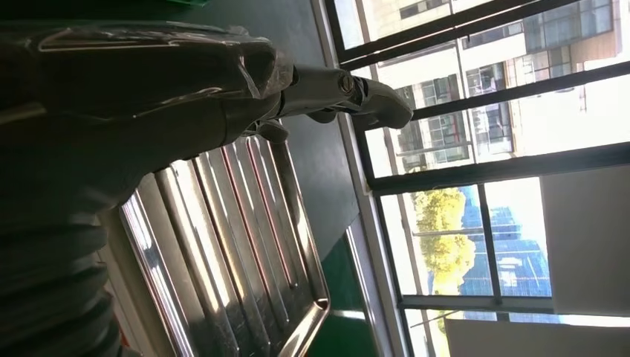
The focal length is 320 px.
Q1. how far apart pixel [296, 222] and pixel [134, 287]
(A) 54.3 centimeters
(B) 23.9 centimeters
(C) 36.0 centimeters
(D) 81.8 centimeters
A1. (B) 23.9 centimeters

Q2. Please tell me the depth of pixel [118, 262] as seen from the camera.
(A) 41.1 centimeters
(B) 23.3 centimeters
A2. (B) 23.3 centimeters

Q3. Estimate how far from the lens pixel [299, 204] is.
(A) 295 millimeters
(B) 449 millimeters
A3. (B) 449 millimeters

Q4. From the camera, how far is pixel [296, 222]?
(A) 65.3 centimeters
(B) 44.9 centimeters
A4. (B) 44.9 centimeters

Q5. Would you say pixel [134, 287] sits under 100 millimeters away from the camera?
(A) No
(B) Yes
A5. (A) No

